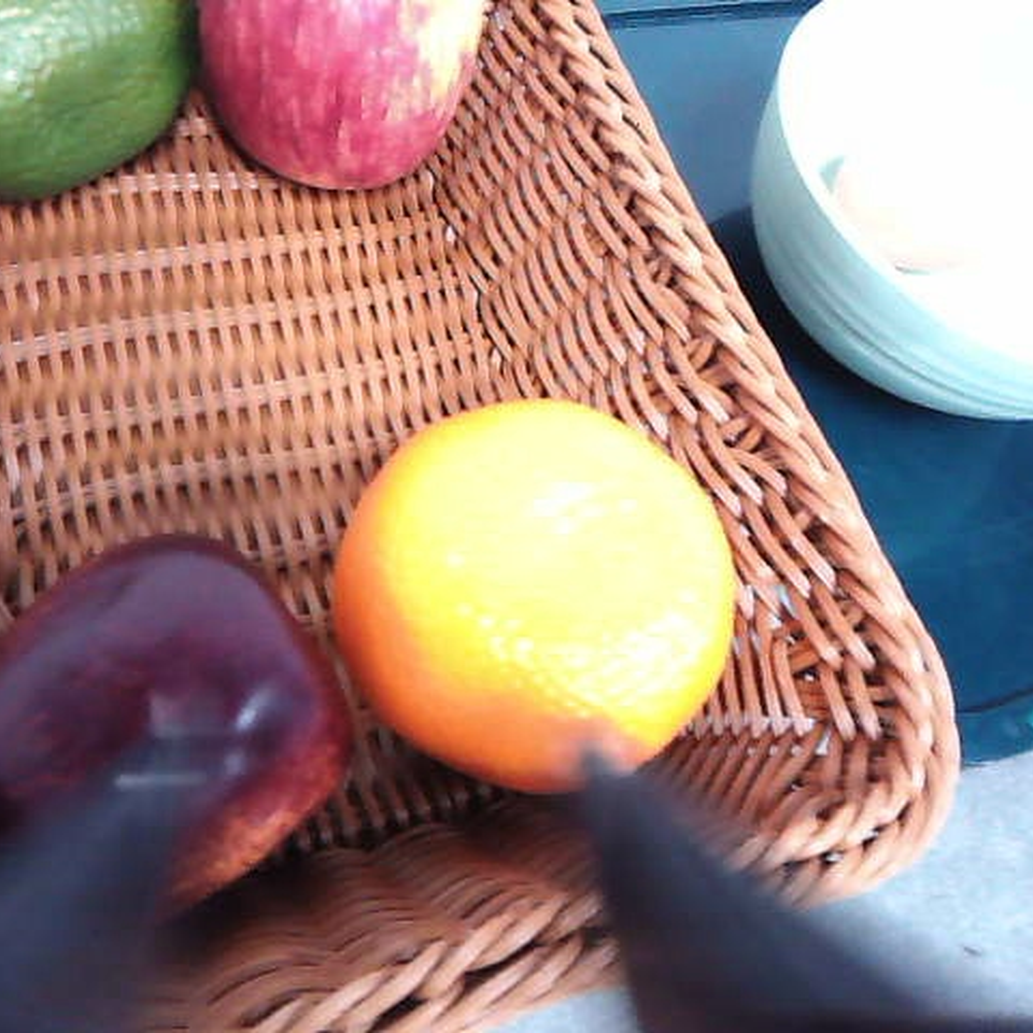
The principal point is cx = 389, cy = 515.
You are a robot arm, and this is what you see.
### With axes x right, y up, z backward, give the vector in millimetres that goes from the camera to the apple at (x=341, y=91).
(-11, 99, -229)

